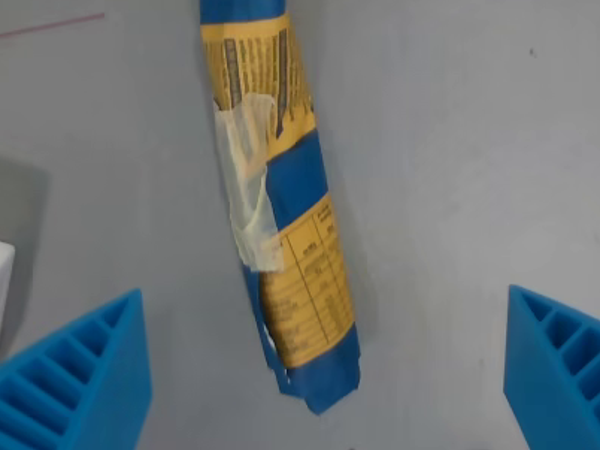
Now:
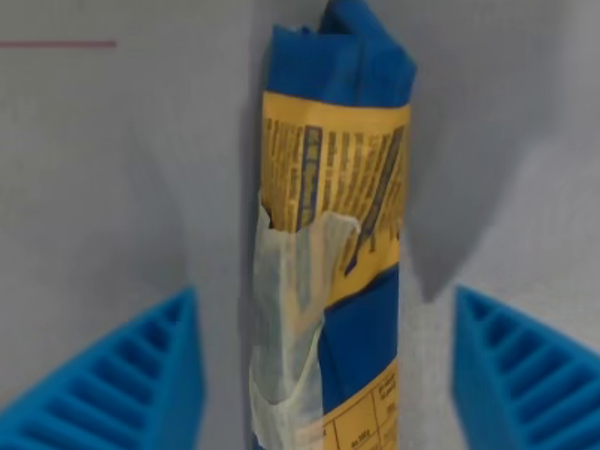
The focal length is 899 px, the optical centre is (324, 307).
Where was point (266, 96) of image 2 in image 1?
[202, 28]
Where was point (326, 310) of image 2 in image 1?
[267, 162]
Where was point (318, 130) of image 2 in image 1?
[232, 41]
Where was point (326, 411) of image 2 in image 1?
[279, 229]
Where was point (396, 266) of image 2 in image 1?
[315, 131]
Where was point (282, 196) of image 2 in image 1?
[221, 89]
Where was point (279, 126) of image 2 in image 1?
[211, 45]
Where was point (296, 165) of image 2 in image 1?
[224, 66]
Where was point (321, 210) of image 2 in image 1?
[245, 92]
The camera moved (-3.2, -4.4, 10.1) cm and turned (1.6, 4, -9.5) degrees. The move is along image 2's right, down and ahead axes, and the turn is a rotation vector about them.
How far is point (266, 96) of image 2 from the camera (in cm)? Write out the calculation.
Same point in image 1: (202, 28)
Lens distortion: small
With the camera's turn undone = (202, 28) rotated by (-1.6, -4, 9.5) degrees = (185, 31)
Disparity in x = 185 - 266 = -81 px
Pixels from centre = 185 - 324 = -139 px
Depth = (focal length * move right - pixels from centre * move ahead) / disparity = (899 * (-3.2) - (-139) * 10.1) / (-81) = (-2876.8 - (-1403.9)) / (-81) = -1472.9 / (-81) = 18.2 cm
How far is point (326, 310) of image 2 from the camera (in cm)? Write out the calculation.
Same point in image 1: (267, 162)
Lens distortion: small
With the camera's turn undone = (267, 162) rotated by (-1.6, -4, 9.5) degrees = (227, 174)
Disparity in y = 174 - 310 = -136 px
Pixels from centre = 174 - 307 = -133 px
Depth = (focal length * move down - pixels from centre * move ahead) / disparity = (899 * (-4.4) - (-133) * 10.1) / (-136) = (-3955.6 - (-1343.3)) / (-136) = -2612.3 / (-136) = 19.2 cm
